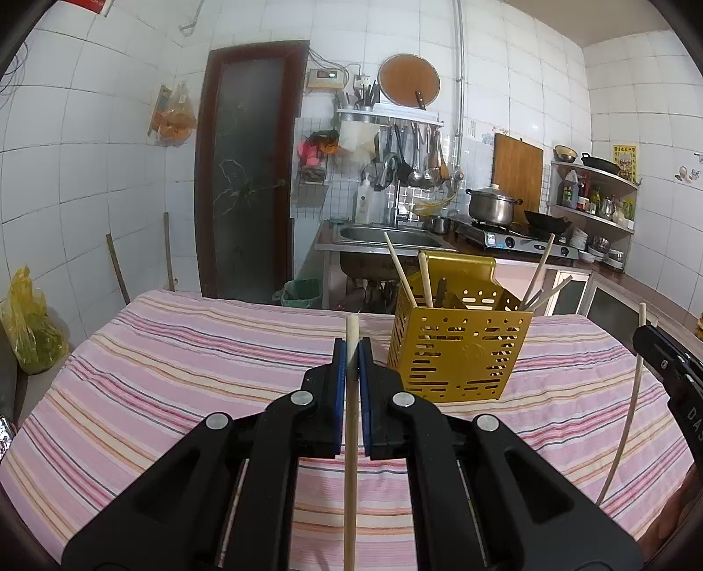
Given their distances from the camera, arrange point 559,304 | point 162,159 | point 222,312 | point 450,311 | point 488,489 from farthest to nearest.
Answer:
point 162,159 → point 559,304 → point 222,312 → point 450,311 → point 488,489

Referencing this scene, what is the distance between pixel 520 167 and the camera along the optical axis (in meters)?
1.442

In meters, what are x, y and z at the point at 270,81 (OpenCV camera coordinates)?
(-0.476, -1.169, 1.240)

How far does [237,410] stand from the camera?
0.254 metres

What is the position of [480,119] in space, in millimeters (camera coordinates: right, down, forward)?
(812, -1009, 1347)

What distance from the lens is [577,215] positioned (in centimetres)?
151.3

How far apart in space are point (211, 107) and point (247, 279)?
114.6cm

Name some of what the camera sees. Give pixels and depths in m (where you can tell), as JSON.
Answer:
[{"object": "striped tabletop", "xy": [176, 365], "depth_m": 0.297}, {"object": "chopstick", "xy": [350, 421]}]

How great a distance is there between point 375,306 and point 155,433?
50.48 inches

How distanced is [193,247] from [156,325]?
4.665 ft

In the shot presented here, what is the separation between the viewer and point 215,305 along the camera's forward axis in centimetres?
45.6

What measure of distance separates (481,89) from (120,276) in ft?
7.748

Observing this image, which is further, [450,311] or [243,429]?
[450,311]

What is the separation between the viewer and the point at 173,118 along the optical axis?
112.6cm

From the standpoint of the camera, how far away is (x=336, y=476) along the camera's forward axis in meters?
0.198

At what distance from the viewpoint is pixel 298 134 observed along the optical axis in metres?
1.352

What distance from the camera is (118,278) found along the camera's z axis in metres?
1.002

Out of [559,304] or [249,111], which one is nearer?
[559,304]
